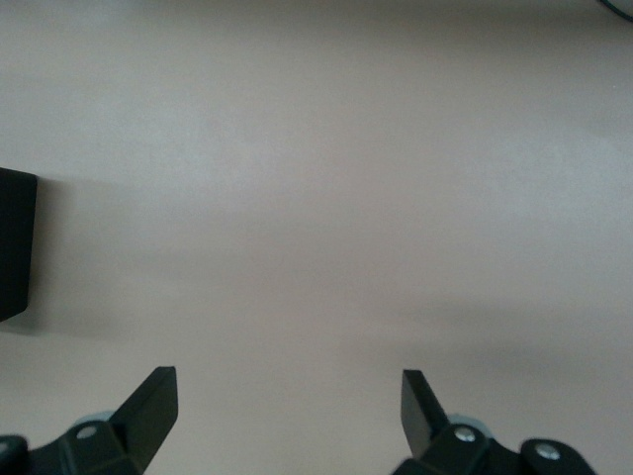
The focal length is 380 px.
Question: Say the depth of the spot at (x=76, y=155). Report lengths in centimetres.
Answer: around 59.3 cm

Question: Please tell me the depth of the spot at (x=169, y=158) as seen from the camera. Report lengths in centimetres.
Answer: around 58.7 cm

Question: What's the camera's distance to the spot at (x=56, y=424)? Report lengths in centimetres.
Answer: around 62.8 cm

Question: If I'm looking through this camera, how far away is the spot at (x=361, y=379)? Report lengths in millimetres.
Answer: around 599 mm

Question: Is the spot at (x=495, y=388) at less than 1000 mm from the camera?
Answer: yes

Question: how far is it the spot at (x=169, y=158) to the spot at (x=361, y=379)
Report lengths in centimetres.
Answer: around 45.4 cm

